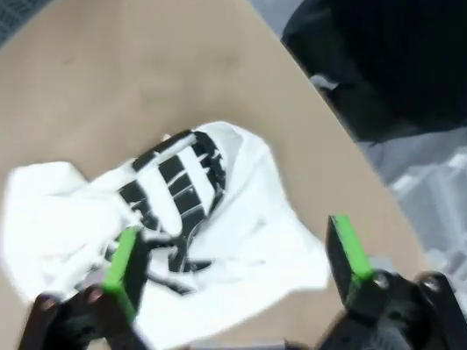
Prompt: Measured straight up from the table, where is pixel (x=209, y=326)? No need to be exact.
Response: 2 inches

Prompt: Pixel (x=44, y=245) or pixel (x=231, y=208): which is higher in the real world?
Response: Pixel (x=231, y=208)

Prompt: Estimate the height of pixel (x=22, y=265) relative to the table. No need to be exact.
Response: 1 inch

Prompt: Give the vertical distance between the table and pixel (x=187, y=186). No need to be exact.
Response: 3 inches

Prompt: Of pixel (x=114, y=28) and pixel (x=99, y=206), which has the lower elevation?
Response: Pixel (x=114, y=28)

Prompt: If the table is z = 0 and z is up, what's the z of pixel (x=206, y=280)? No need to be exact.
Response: 2 inches

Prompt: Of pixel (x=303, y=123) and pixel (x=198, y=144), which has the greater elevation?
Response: Pixel (x=198, y=144)

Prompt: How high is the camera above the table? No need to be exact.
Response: 13 inches

